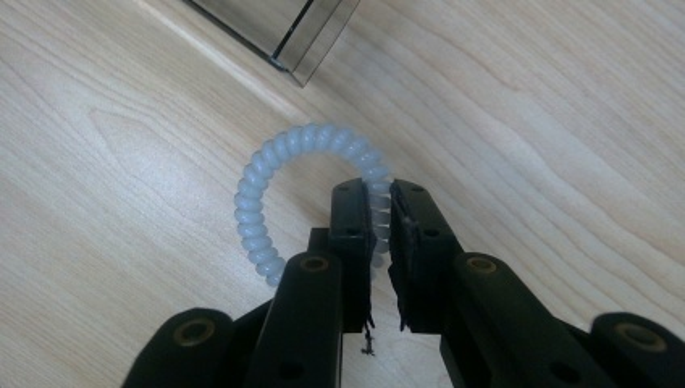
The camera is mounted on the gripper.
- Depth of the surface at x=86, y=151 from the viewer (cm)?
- around 15.9 centimetres
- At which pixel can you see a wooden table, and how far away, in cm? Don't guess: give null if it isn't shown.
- x=525, y=120, 16.5 centimetres
